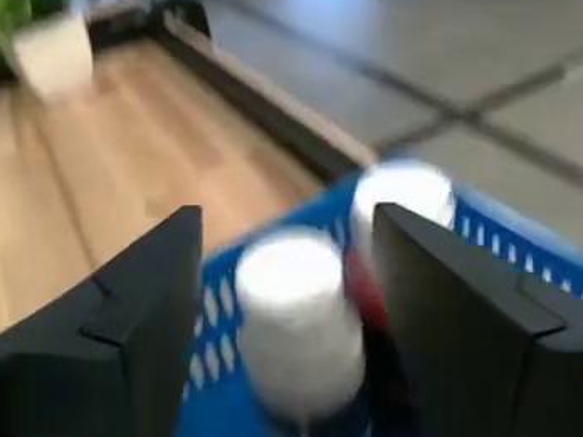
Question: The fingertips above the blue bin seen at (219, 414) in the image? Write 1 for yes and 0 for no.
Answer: 1.

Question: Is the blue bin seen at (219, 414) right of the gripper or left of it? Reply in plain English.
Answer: Left, I think.

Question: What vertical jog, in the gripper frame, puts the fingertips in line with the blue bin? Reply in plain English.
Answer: Estimate: 0.120m down.

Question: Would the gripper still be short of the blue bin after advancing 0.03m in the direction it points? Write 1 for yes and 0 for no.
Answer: 1

